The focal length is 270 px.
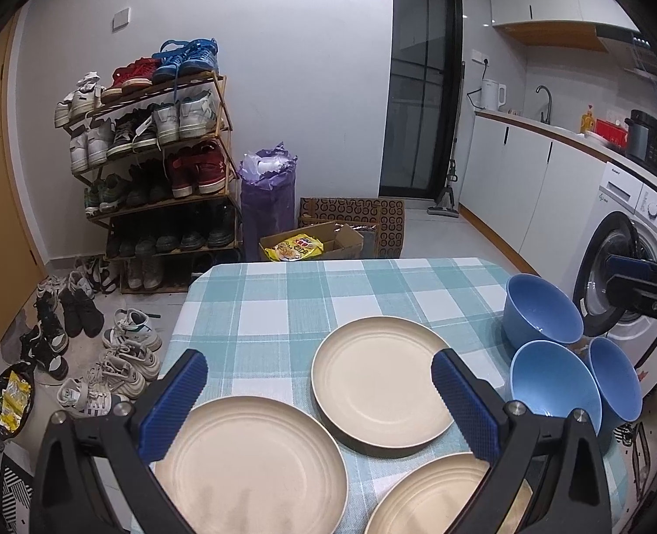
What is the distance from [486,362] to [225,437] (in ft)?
1.223

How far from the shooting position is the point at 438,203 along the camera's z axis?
1.920 m

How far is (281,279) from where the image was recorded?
48.4 cm

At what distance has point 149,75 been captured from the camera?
0.560 m

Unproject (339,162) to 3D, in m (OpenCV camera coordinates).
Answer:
(0.049, -0.455, 1.103)

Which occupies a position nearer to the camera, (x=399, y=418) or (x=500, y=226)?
(x=399, y=418)

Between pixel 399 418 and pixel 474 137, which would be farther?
pixel 474 137

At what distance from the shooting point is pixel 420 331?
1.195 ft

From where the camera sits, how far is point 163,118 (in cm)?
63.2

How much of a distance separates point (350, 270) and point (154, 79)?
0.835 metres

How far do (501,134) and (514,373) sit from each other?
1.754 meters

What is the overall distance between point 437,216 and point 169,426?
6.863ft

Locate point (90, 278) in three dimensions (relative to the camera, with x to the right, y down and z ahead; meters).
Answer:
(-1.182, 0.049, 0.942)

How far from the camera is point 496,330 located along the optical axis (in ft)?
1.293

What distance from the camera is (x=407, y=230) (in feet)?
5.488

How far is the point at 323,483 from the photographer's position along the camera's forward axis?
0.666 ft

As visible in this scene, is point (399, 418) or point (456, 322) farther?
point (456, 322)
